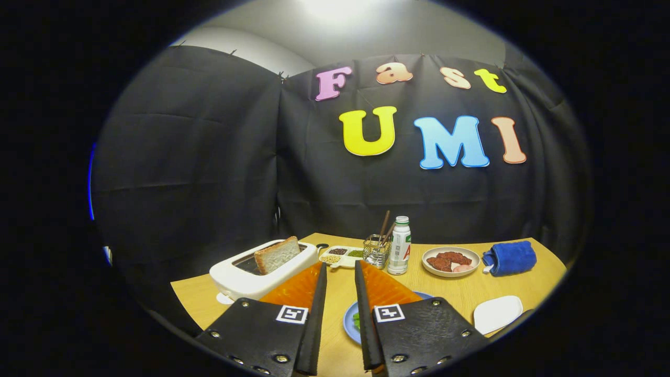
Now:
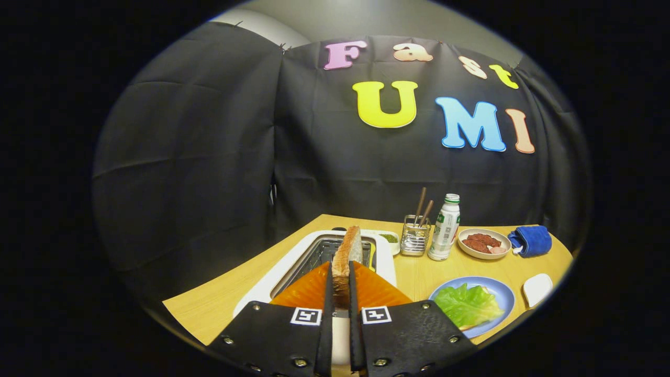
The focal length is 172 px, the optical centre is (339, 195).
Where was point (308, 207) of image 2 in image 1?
[303, 227]
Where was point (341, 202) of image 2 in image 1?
[330, 223]
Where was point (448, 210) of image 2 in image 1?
[397, 230]
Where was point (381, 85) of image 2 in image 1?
[363, 113]
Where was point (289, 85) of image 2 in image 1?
[287, 118]
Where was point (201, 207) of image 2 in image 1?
[214, 223]
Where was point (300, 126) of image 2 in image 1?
[296, 157]
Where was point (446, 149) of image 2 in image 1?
[424, 171]
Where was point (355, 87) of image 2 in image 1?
[341, 117]
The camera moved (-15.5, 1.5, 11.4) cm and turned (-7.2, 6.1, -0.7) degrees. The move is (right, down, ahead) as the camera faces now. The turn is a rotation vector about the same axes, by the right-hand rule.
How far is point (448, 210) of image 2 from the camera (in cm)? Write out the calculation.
Same point in image 1: (397, 230)
Lens distortion: too large to triangulate
Depth ≈ 35.7 cm
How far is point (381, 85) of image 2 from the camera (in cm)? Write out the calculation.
Same point in image 1: (363, 113)
Lens distortion: too large to triangulate
Depth ≈ 67.8 cm
